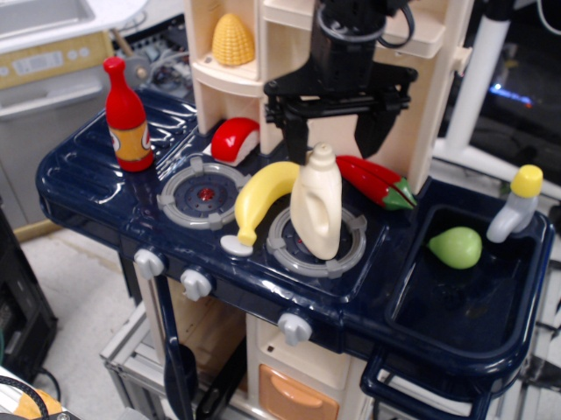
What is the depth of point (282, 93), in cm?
33.9
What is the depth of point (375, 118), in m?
0.367
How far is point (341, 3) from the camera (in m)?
0.299
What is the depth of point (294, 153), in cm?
37.6
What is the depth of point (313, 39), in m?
0.352
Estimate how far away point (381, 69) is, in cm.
35.7
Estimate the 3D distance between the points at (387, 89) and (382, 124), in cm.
2.4
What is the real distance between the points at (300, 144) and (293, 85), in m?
0.044
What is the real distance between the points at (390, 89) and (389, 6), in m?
0.076
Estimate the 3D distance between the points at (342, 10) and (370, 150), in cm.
11.8
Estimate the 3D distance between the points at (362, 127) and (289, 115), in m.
0.074
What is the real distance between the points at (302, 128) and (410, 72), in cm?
8.1
